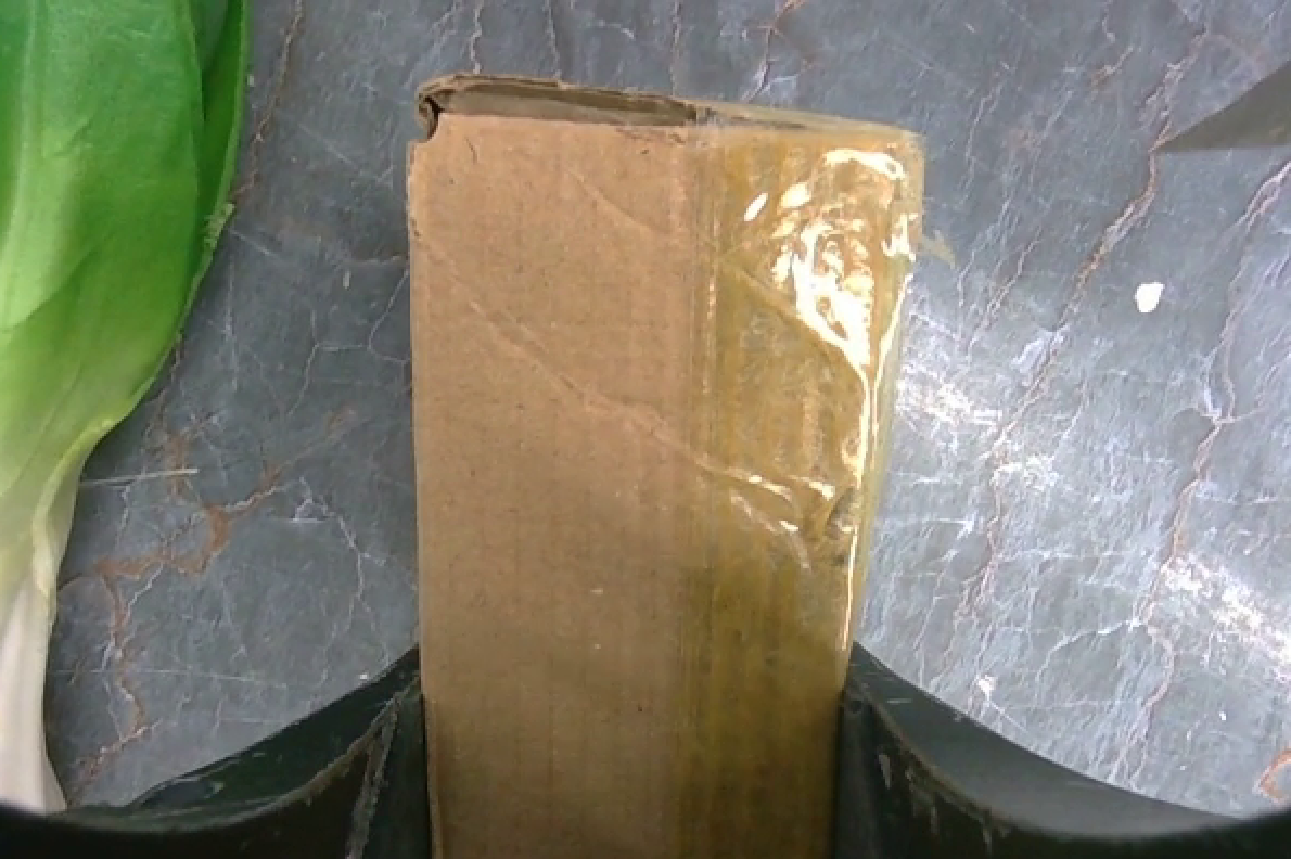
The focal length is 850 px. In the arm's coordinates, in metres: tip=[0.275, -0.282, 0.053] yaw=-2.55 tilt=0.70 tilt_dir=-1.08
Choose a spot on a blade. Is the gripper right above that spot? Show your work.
Blade: at (1283, 109)
Spot straight below the gripper: (635, 633)
Offset right in the image ≈ 0.149 m
Offset up in the image ≈ 0.101 m
Image right, in the arm's axes = (cos(yaw), sin(yaw)) = (cos(-2.55), sin(-2.55)) = (-0.830, -0.558)
Image up, in the arm's axes = (-sin(yaw), cos(yaw)) = (0.558, -0.830)
Move = offset right × image right + offset up × image up = 0.149 × (-0.830, -0.558) + 0.101 × (0.558, -0.830) = (-0.067, -0.167) m
Goal = tip + move = (0.275, -0.282) + (-0.067, -0.167) = (0.208, -0.449) m
Distance to move = √((-0.067)² + (-0.167)²) = 0.180 m
Lined up (within 0.02 m)? 0.180 ≥ 0.02, so no
